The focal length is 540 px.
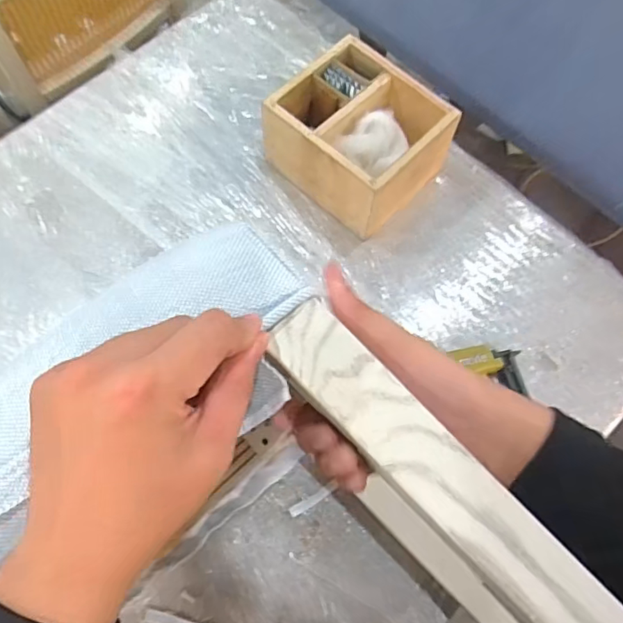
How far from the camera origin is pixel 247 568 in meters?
0.662

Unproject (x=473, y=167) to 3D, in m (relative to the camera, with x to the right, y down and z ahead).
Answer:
(0.275, -0.244, 0.922)

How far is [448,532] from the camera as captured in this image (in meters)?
0.258

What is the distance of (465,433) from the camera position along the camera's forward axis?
11.84 inches

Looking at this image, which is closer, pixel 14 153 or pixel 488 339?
pixel 488 339

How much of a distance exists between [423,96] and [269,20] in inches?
15.40

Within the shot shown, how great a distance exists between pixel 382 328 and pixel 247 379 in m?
0.084

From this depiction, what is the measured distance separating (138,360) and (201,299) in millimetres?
84

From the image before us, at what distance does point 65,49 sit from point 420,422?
120.1cm

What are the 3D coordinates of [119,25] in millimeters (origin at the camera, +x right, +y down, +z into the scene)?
(-425, -631, 1196)

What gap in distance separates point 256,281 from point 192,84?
2.550 ft

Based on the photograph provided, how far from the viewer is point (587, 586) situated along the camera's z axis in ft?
0.811

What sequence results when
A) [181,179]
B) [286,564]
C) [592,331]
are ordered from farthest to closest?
[181,179] → [592,331] → [286,564]

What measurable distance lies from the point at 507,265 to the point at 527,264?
0.099ft

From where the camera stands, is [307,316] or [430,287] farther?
[430,287]

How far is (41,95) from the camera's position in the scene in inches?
44.22

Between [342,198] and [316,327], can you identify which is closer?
[316,327]

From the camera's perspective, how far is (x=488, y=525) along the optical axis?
257mm

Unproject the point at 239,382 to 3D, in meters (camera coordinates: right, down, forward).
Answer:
(-0.036, 0.036, 0.268)

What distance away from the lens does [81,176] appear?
0.882 meters

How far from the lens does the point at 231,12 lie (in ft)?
3.368

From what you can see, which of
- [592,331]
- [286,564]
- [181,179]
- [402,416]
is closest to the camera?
[402,416]

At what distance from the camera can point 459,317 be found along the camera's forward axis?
2.645 feet
